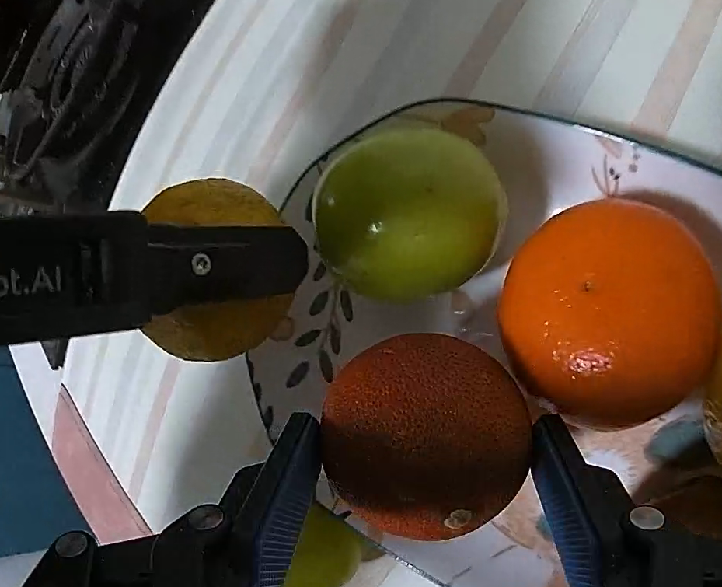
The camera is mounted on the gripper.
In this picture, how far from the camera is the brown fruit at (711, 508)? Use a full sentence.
The estimated depth of the brown fruit at (711, 508) from the camera is 8.8 cm.
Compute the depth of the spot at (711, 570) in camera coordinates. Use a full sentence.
Relative to the camera, the spot at (711, 570) sits at a depth of 5.3 cm.
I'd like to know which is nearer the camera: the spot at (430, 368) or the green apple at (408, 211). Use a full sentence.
The nearer to the camera, of the spot at (430, 368) and the green apple at (408, 211), is the spot at (430, 368).
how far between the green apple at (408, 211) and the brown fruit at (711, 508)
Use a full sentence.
The segment joining the green apple at (408, 211) and the brown fruit at (711, 508) has a length of 11.5 cm.
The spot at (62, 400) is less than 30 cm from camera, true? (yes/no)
No
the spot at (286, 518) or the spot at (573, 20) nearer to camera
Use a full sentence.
Between the spot at (573, 20) and the spot at (286, 518), the nearer to the camera turns out to be the spot at (286, 518).
